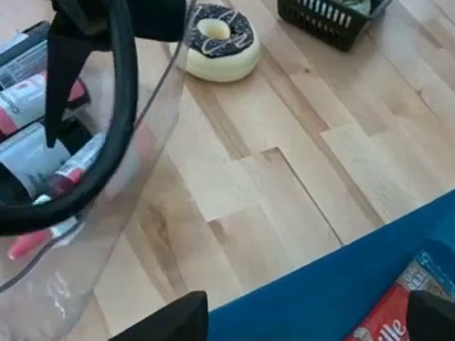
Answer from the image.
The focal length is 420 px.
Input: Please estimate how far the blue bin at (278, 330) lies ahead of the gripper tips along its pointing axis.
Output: approx. 14 centimetres
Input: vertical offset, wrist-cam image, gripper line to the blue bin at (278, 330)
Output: down 10 centimetres
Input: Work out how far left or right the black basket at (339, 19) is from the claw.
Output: right 5 centimetres
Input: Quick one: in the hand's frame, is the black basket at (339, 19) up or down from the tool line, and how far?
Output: up 11 centimetres
